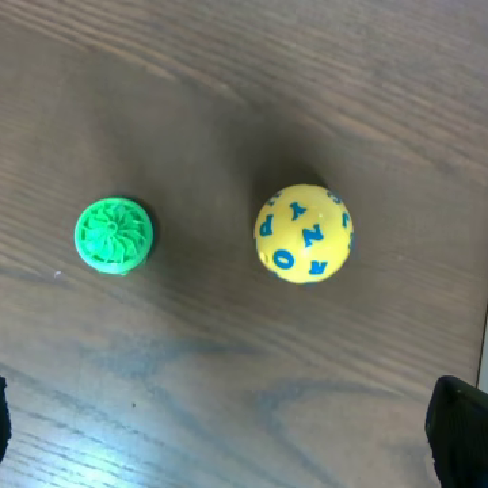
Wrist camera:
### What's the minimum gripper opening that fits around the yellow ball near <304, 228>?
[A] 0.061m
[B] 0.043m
A

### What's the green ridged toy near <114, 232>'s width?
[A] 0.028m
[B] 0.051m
B

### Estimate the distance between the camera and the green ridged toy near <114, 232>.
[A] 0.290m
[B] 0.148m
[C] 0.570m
A

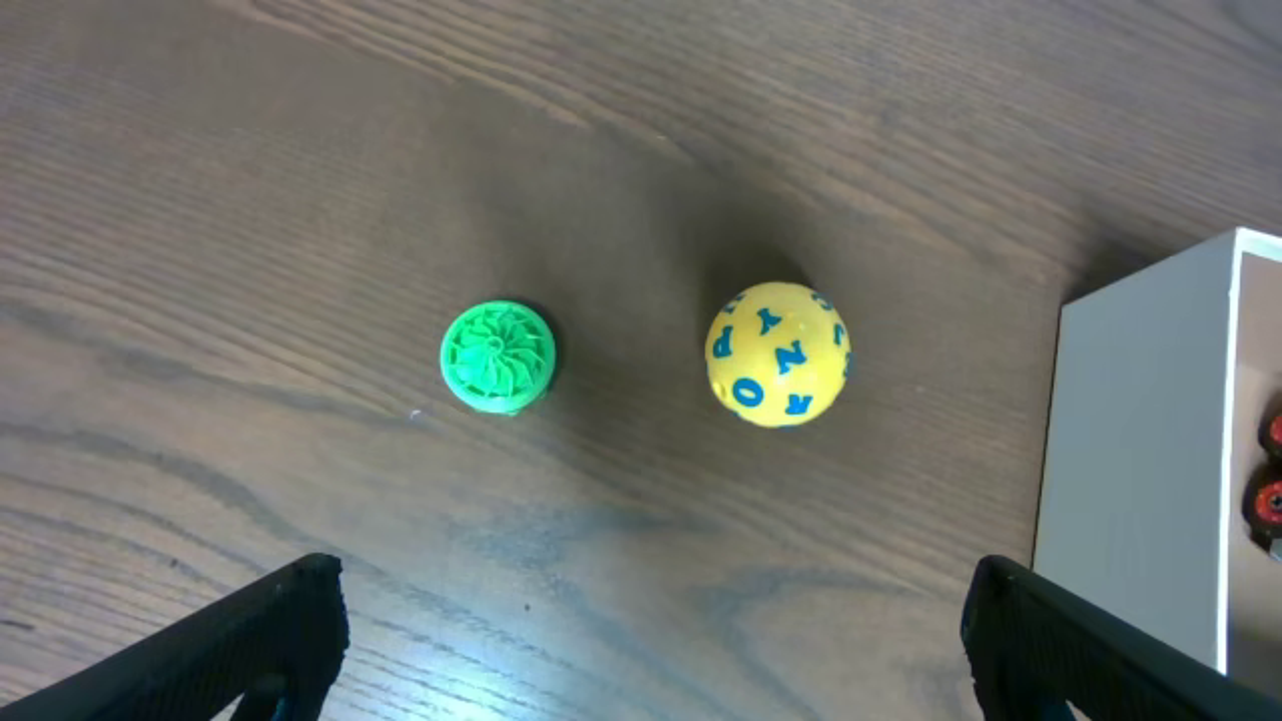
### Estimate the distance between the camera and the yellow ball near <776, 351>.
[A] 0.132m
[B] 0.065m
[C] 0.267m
C

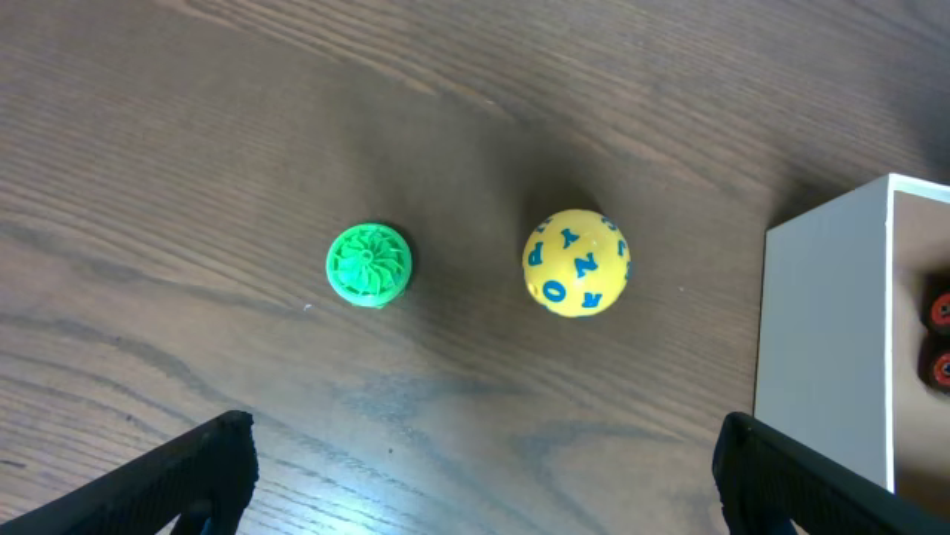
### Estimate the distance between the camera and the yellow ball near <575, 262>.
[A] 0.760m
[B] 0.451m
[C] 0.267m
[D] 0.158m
C

